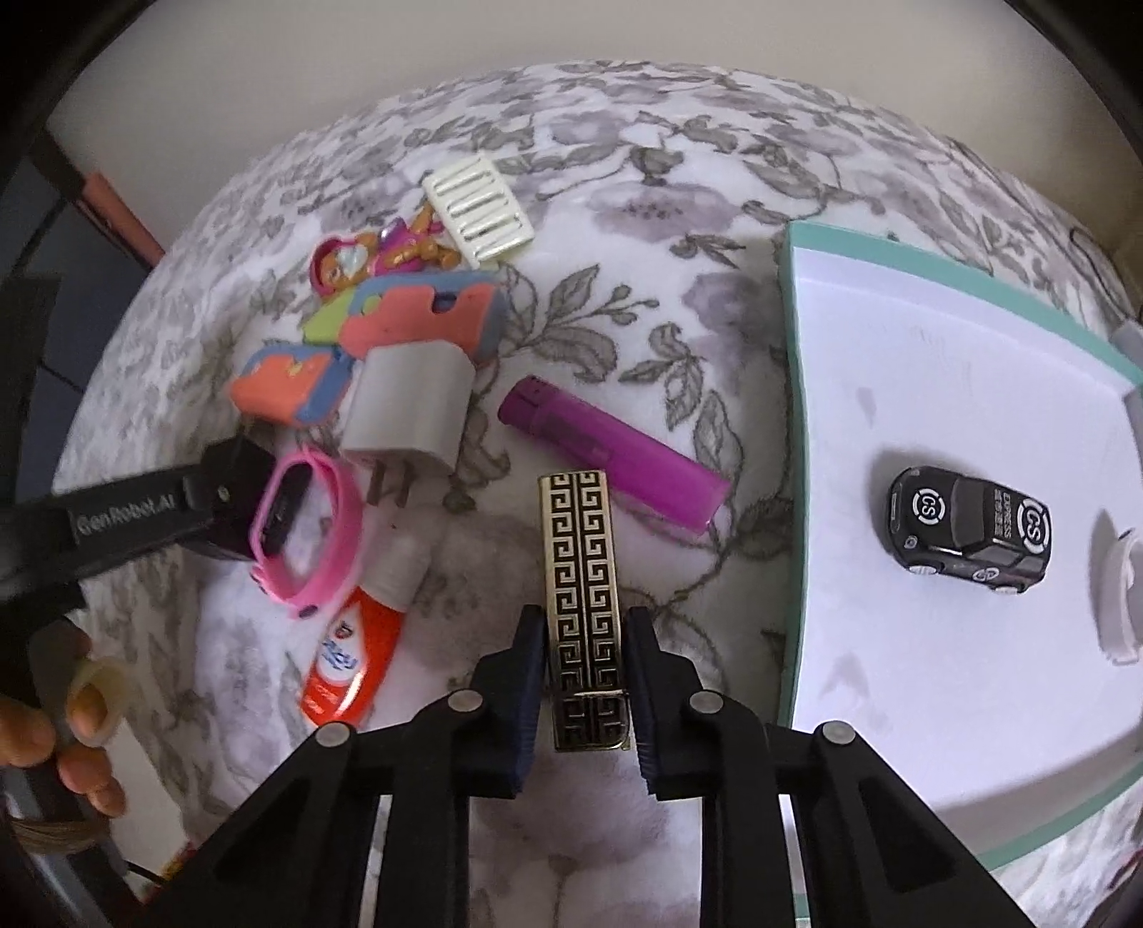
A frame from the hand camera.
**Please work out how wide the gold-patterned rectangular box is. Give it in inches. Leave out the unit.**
0.8

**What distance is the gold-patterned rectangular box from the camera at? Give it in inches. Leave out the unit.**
4.4

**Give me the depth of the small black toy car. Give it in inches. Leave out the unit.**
3.8

